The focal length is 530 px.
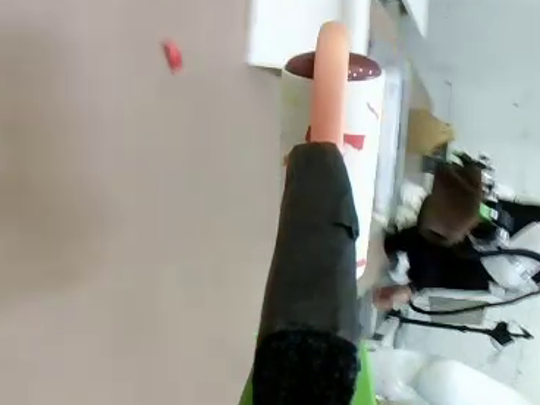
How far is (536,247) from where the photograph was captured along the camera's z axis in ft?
3.924

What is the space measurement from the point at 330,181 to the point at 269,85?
1.350 feet

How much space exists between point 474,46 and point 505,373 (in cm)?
265.3

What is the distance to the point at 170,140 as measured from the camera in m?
0.368

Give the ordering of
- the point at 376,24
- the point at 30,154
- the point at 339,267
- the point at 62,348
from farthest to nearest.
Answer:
1. the point at 376,24
2. the point at 62,348
3. the point at 30,154
4. the point at 339,267

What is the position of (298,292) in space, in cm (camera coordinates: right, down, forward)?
(0.5, 1.7, 9.8)

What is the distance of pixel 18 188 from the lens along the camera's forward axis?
0.241 m

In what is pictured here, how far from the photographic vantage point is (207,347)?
45.0 cm

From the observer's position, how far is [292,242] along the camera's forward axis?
11.0 cm

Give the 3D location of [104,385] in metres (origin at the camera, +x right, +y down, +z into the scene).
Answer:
(-0.108, 0.116, 0.317)

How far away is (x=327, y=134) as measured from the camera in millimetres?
154

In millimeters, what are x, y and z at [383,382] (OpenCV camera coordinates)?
(250, 393, 1098)

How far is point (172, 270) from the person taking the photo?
0.385m

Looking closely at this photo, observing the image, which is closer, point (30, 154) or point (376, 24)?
point (30, 154)

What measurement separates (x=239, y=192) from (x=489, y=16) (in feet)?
13.767

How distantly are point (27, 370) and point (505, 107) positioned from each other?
4.358m

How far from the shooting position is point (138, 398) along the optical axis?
35.3 centimetres

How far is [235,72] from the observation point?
449mm

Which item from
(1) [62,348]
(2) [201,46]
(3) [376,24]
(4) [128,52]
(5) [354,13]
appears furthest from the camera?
(3) [376,24]

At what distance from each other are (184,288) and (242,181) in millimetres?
125

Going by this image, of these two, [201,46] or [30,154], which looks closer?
[30,154]

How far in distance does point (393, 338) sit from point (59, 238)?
2.690 metres
